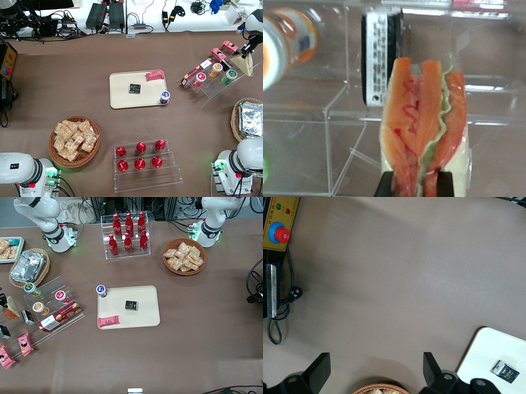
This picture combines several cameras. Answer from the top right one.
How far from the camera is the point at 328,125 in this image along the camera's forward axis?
0.255 meters

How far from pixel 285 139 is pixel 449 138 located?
6.10 inches

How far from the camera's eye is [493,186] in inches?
10.33

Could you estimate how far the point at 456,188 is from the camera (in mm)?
156

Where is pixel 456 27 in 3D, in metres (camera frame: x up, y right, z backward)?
(0.083, 0.072, -0.356)

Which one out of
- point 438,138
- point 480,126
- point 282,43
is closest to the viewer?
point 438,138

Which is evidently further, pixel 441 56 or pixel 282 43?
pixel 441 56

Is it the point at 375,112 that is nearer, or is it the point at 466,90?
the point at 375,112

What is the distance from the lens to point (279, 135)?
0.856 ft

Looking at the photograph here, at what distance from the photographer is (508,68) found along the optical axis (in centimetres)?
36.2

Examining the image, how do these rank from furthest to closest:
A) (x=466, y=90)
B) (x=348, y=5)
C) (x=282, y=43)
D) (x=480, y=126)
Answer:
1. (x=466, y=90)
2. (x=348, y=5)
3. (x=480, y=126)
4. (x=282, y=43)

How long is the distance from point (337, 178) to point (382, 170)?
119mm

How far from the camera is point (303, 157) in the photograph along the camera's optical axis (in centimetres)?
26.4

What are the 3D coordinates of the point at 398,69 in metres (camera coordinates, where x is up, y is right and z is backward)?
(0.018, 0.003, -0.190)

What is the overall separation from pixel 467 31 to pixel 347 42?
138mm

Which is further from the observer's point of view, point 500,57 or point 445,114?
point 500,57

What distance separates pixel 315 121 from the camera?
25.5cm

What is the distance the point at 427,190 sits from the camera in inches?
5.54

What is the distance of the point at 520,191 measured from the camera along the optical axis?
260 mm

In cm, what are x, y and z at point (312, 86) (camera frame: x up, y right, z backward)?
(1.3, -8.4, -33.9)

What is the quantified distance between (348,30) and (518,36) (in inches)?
7.68

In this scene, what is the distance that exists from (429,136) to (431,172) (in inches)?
0.73

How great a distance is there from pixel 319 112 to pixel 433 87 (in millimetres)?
112
